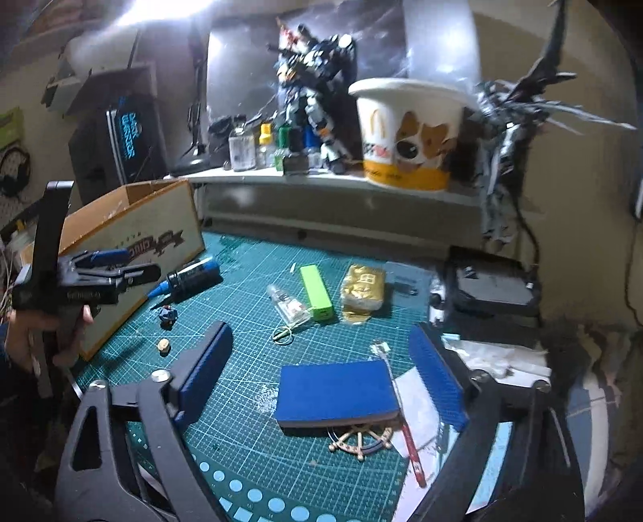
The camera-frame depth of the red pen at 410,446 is 6.6 in.
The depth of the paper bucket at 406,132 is 10.3 in.
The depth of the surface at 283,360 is 10.5 in.
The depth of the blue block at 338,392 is 8.6 in.
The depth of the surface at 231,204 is 22.6 in.
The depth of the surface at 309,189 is 19.6 in.
